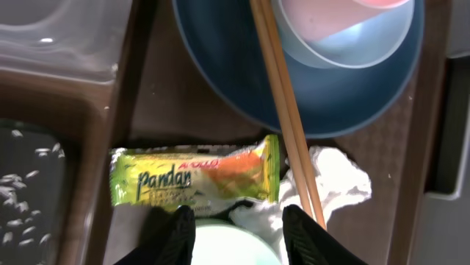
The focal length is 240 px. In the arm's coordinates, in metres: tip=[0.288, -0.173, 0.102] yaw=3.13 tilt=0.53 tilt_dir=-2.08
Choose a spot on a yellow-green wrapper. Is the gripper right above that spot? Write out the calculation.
Yellow-green wrapper: pixel (194, 179)
Going straight down, the gripper lands at: (201, 175)
Error right in the picture ≈ -0.006 m
Error up in the picture ≈ -0.003 m
Picture right, in the arm's axes = (cos(yaw), sin(yaw)) = (cos(3.13), sin(3.13)) = (-1.000, 0.012)
Picture up, in the arm's axes = (-sin(yaw), cos(yaw)) = (-0.012, -1.000)
Move = error right × picture right + error up × picture up = -0.006 × (-1.000, 0.012) + (-0.003) × (-0.012, -1.000) = (0.006, 0.003) m
New position = tip + move = (0.288, -0.173) + (0.006, 0.003) = (0.294, -0.170) m
Length of the move = √(0.006² + 0.003²) = 0.007 m
Lined up (within 0.02 m)? 0.007 < 0.02, so yes
